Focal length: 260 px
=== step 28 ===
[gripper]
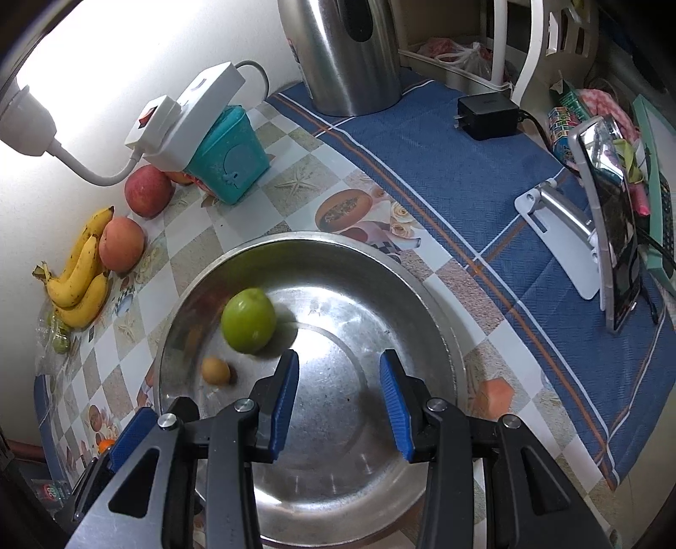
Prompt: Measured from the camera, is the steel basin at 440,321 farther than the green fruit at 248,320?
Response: Nope.

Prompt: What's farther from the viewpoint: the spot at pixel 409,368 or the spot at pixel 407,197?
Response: The spot at pixel 407,197.

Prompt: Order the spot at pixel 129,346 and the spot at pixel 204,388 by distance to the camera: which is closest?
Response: The spot at pixel 204,388.

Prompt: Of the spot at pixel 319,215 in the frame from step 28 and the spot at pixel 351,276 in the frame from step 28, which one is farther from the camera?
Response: The spot at pixel 319,215 in the frame from step 28.

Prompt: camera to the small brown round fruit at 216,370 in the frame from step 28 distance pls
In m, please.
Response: 0.177 m.

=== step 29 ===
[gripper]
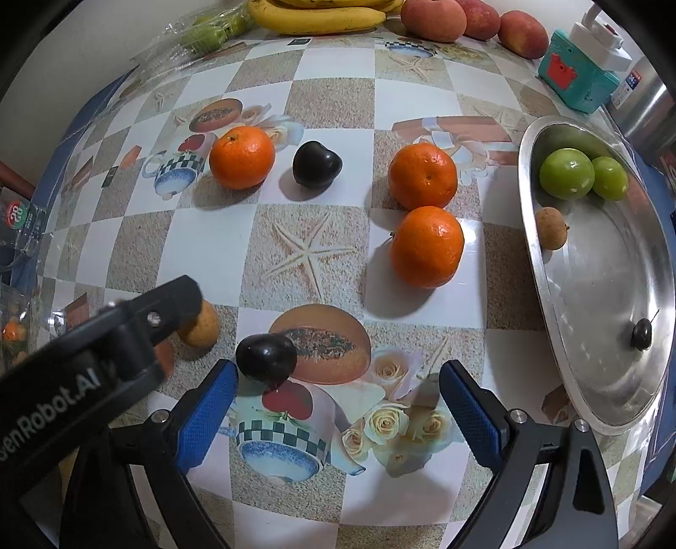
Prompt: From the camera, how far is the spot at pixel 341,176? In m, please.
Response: 0.141 m.

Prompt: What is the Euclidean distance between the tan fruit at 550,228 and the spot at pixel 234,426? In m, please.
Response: 0.207 m.

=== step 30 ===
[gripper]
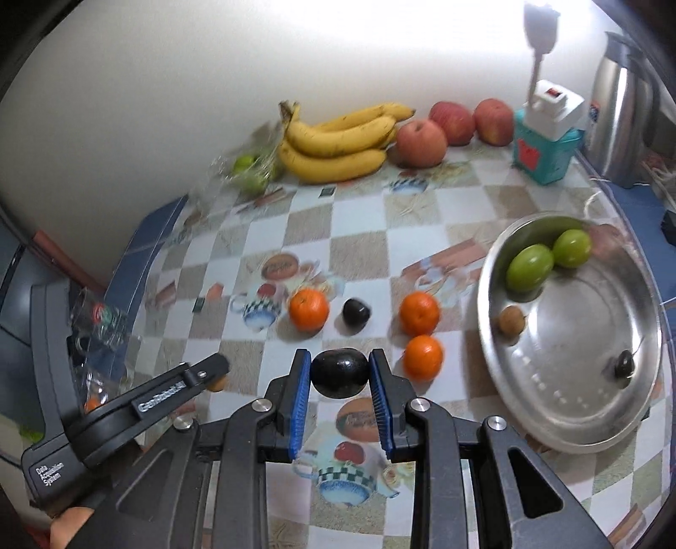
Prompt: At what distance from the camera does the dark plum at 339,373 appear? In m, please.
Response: 0.110 m.

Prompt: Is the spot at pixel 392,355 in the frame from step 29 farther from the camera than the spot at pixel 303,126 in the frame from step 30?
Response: Nope.

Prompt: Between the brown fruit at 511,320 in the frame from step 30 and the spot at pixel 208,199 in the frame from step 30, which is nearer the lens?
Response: The brown fruit at 511,320 in the frame from step 30.

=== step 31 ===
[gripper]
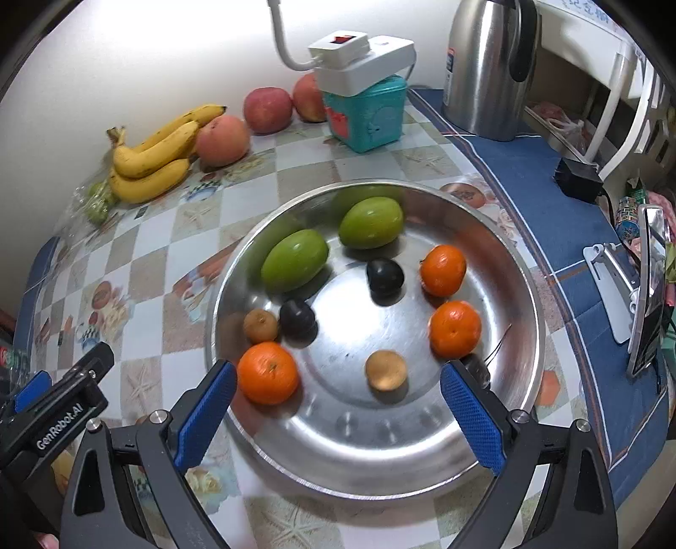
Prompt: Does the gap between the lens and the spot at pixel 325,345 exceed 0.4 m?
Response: Nope.

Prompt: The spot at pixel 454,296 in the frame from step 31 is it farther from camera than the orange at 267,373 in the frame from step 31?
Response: Yep.

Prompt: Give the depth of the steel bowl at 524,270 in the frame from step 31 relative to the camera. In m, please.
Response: 0.150 m.

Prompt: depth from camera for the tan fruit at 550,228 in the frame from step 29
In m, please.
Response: 0.106 m.

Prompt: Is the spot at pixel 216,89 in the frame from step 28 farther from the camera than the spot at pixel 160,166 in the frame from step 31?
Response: Nope.

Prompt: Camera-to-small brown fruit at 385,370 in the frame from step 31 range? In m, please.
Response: 0.147 m.

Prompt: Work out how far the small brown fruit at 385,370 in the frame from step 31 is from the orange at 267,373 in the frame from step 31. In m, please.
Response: 0.069 m.

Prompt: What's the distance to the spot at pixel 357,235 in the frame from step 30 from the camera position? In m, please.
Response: 0.291 m.

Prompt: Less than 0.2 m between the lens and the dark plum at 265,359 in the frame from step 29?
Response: Yep.

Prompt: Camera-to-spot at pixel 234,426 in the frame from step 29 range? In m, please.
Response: 0.119 m.

